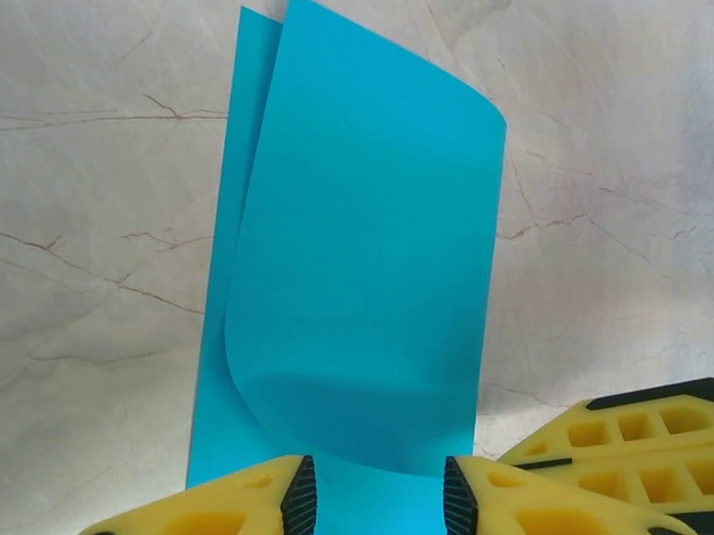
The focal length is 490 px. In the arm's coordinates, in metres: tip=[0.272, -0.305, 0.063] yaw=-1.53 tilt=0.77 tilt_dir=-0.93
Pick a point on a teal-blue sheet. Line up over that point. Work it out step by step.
Teal-blue sheet: at (348, 290)
Where the gripper would land: (272, 425)
Error right in the image ≈ 0.023 m
Error up in the image ≈ 0.035 m
Image right, in the arm's axes = (cos(yaw), sin(yaw)) = (cos(-1.53), sin(-1.53)) = (0.041, -0.999)
Image up, in the arm's axes = (-sin(yaw), cos(yaw)) = (0.999, 0.041)
Move = error right × image right + error up × image up = 0.023 × (0.041, -0.999) + 0.035 × (0.999, 0.041) = (0.036, -0.022) m
Target = tip + move = (0.272, -0.305) + (0.036, -0.022) = (0.308, -0.327) m
Distance to move = √(0.036² + (-0.022)²) = 0.042 m
Lined up before moving (within 0.02 m)? 0.042 ≥ 0.02, so no
